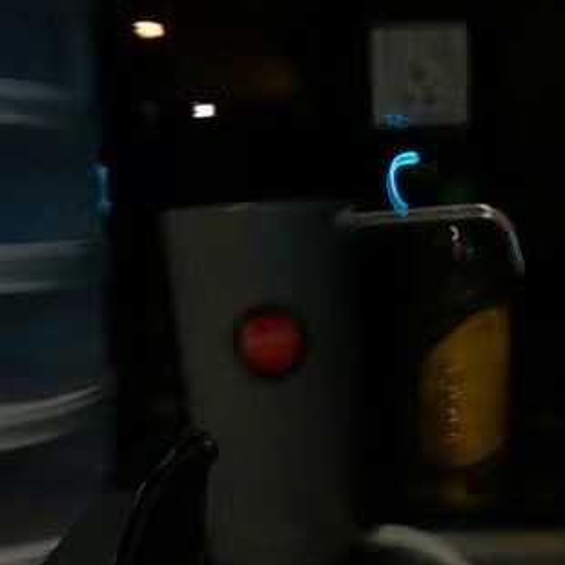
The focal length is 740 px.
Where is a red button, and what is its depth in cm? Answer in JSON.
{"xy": [270, 338], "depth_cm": 44.9}
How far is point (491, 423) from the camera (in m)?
0.62
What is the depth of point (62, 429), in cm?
48.9
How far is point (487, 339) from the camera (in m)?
0.61
